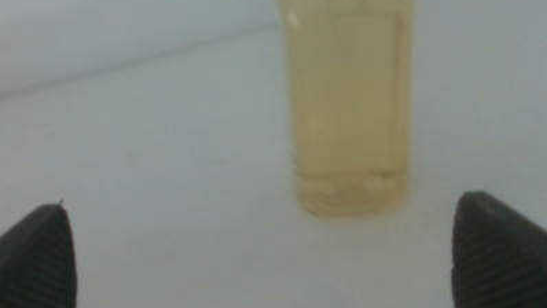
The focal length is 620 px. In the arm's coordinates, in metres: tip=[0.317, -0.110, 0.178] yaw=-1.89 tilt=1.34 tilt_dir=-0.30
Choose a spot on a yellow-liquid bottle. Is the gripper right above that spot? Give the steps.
Yellow-liquid bottle: pixel (344, 73)
Spot straight below the gripper: below the picture
Offset right in the picture ≈ 0.039 m
Offset up in the picture ≈ 0.156 m
Picture right, in the arm's axes = (cos(yaw), sin(yaw)) = (cos(-1.89), sin(-1.89)) = (-0.314, -0.949)
Picture up, in the arm's axes = (-sin(yaw), cos(yaw)) = (0.949, -0.314)
Move = offset right × picture right + offset up × picture up = 0.039 × (-0.314, -0.949) + 0.156 × (0.949, -0.314) = (0.136, -0.086) m
Target = tip + move = (0.317, -0.110) + (0.136, -0.086) = (0.453, -0.196) m
Distance to move = √(0.136² + (-0.086)²) = 0.161 m
Lined up (within 0.02 m)? 0.161 ≥ 0.02, so no
